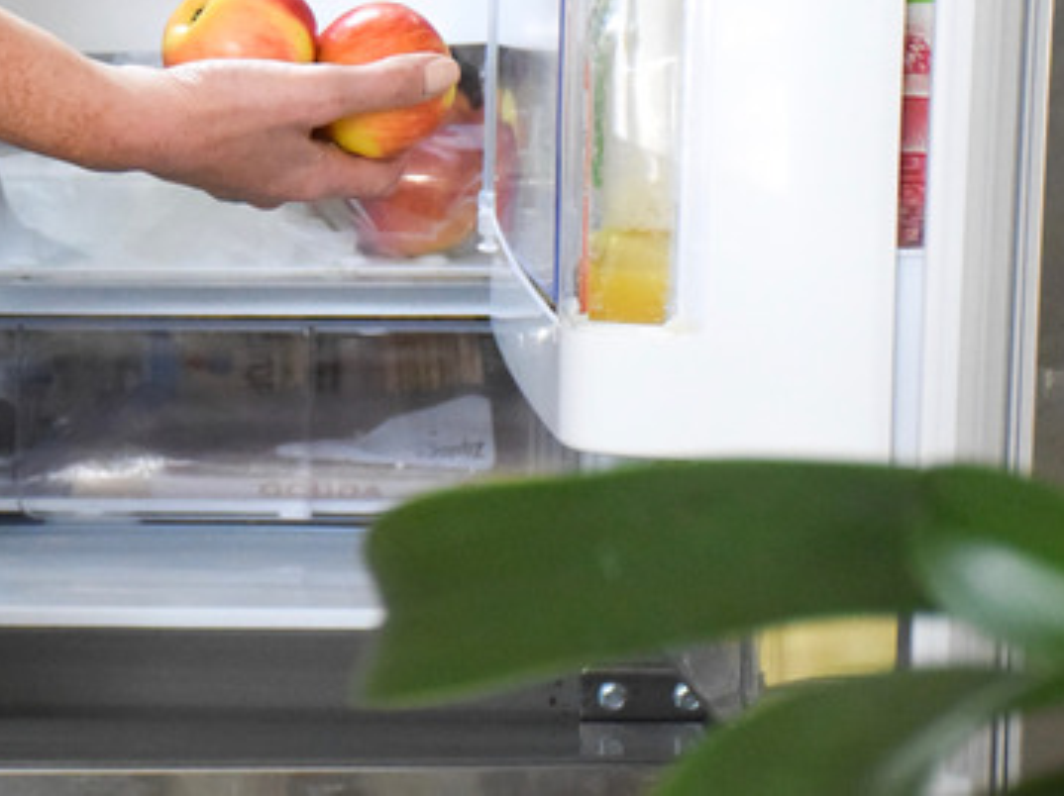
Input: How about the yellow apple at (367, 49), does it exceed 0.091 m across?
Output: no
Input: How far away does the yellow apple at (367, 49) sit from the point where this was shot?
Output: approximately 193.0 cm
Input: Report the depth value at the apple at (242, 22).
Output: approximately 191.2 cm
